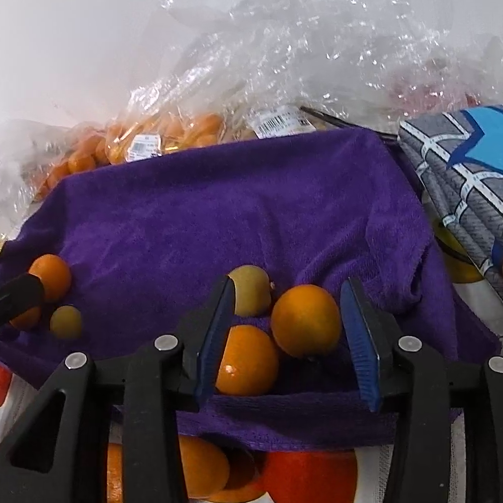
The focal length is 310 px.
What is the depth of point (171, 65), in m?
0.35
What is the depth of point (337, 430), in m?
0.09
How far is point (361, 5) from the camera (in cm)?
29.0
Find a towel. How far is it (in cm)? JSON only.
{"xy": [319, 207], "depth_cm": 22.3}
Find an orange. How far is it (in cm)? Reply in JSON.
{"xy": [305, 319], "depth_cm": 12.5}
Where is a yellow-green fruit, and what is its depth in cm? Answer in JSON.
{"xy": [252, 285], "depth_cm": 15.6}
